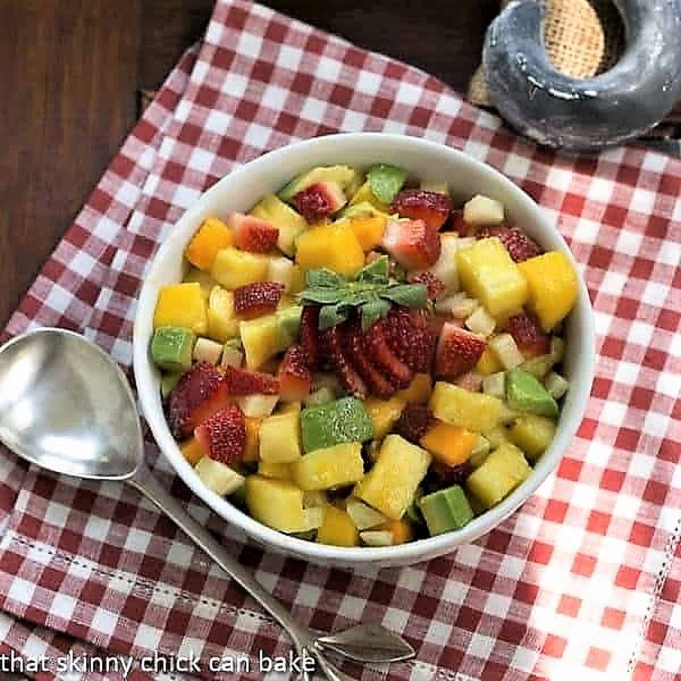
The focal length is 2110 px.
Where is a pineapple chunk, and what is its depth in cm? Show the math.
Position in the image: (394, 476)
Endpoints: (377, 508), (411, 444)
Apparent span = √((411 − 377)² + (508 − 444)²) = 72 px
True span ≈ 2.7 cm
Distance = focal length × true span ÷ apparent span = 2110 × 2.7 ÷ 72 = 79.1 cm
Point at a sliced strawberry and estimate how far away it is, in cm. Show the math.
Position in the image: (196, 398)
Endpoints: (172, 433), (217, 370)
Apparent span = √((217 − 172)² + (433 − 370)²) = 77 px
True span ≈ 3.0 cm
Distance = focal length × true span ÷ apparent span = 2110 × 3.0 ÷ 77 = 82.2 cm
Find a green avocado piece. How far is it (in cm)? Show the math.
Position in the image: (323, 176)
Endpoints: (279, 192), (361, 173)
Apparent span = √((361 − 279)² + (192 − 173)²) = 84 px
True span ≈ 3.4 cm
Distance = focal length × true span ÷ apparent span = 2110 × 3.4 ÷ 84 = 85.4 cm
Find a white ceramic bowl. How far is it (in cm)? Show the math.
Position in the image: (361, 156)
Endpoints: (249, 163), (504, 517)
Apparent span = √((504 − 249)² + (517 − 163)²) = 436 px
True span ≈ 17.2 cm
Distance = focal length × true span ÷ apparent span = 2110 × 17.2 ÷ 436 = 83.2 cm
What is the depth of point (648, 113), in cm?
87.0
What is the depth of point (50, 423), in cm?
85.0
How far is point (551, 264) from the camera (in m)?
0.813
